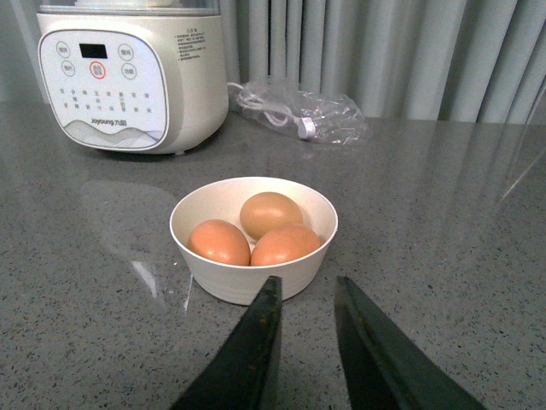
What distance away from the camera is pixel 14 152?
0.460 metres

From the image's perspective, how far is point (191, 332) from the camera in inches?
8.40

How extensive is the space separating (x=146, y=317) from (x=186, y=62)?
11.42 inches

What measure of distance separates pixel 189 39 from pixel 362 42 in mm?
350

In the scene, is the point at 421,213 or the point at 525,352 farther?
the point at 421,213

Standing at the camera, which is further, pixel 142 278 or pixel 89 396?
pixel 142 278

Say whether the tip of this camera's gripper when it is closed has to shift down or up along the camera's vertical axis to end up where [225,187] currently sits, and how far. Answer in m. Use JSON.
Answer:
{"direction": "up", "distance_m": 0.041}

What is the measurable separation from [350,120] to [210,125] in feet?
0.678

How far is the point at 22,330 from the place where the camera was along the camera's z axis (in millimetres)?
212

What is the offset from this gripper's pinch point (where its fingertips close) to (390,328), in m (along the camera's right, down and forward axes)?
(0.018, 0.004, -0.025)

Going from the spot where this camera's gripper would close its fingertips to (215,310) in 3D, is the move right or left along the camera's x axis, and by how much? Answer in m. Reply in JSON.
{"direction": "left", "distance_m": 0.047}

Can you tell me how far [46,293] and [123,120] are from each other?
22.4cm

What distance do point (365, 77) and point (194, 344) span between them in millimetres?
576

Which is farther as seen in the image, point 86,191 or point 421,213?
point 86,191

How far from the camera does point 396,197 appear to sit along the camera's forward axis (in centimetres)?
37.0

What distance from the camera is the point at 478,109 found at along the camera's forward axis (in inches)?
24.86

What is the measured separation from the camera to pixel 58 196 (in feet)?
1.172

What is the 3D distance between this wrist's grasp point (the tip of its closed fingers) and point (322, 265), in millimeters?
175

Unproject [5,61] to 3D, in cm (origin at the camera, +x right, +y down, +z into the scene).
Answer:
(-52.2, -28.7, 65.6)

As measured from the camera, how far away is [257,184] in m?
0.293

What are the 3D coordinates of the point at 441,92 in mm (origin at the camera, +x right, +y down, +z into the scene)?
(308, -214, 619)

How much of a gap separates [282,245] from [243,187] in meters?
0.088

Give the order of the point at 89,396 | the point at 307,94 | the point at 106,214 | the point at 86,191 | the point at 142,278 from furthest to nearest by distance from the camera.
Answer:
the point at 307,94 > the point at 86,191 > the point at 106,214 > the point at 142,278 > the point at 89,396

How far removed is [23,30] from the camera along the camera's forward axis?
611 millimetres

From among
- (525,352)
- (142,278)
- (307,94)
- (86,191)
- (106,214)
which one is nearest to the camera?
(525,352)

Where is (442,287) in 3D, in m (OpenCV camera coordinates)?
(0.126, 0.058, 0.252)

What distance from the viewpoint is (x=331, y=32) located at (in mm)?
573
